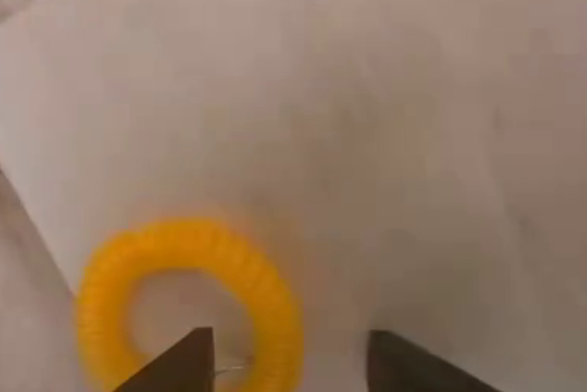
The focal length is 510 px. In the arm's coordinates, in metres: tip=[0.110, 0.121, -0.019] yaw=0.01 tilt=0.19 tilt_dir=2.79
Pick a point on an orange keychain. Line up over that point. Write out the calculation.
Orange keychain: at (276, 326)
Going straight down, the gripper lands at: (298, 349)
Gap right in the image ≈ -0.005 m
Gap up in the image ≈ 0.005 m
Image right, in the arm's axes = (cos(yaw), sin(yaw)) = (cos(0.01), sin(0.01)) = (1.000, 0.010)
Image up, in the arm's axes = (-sin(yaw), cos(yaw)) = (-0.010, 1.000)
Move = gap right * image right + gap up * image up = -0.005 * (1.000, 0.010) + 0.005 * (-0.010, 1.000) = (-0.005, 0.005) m
Goal = tip + move = (0.110, 0.121) + (-0.005, 0.005) = (0.105, 0.126) m
Distance to move = sqrt((-0.005)^2 + 0.005^2) = 0.007 m
Lined up before moving (within 0.02 m)? 0.007 < 0.02, so yes
